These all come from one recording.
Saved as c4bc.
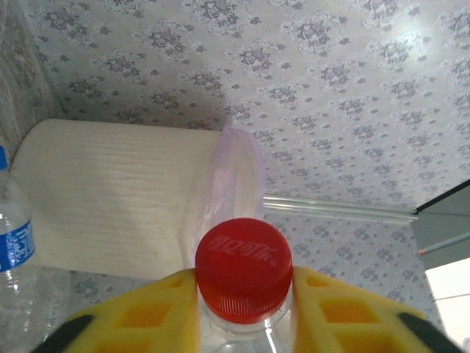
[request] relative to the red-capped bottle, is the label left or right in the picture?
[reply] left
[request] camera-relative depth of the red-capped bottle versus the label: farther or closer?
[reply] closer
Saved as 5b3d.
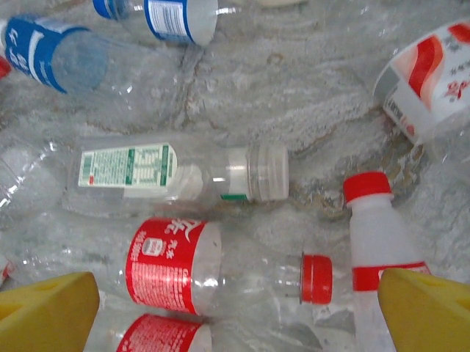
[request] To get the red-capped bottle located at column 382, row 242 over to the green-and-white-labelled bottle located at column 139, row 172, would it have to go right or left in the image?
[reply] left
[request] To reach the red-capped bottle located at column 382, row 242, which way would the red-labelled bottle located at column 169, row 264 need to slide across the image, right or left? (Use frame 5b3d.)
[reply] right
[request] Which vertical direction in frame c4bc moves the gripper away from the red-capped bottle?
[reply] down
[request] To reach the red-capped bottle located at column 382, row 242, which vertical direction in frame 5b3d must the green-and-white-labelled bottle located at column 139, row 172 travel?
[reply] down
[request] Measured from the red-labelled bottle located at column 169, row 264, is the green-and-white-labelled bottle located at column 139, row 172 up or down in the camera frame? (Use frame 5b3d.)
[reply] up
